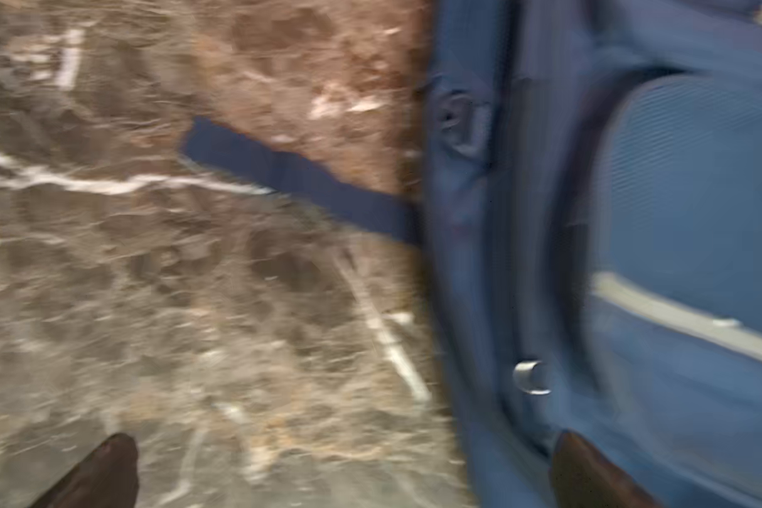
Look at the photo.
The gap between the jaw tips and the navy strap is about 192 mm.
The gap between the jaw tips and the bag near (692,253) is about 174 mm.
The gap between the jaw tips and the zipper track near (612,287) is about 140 mm.
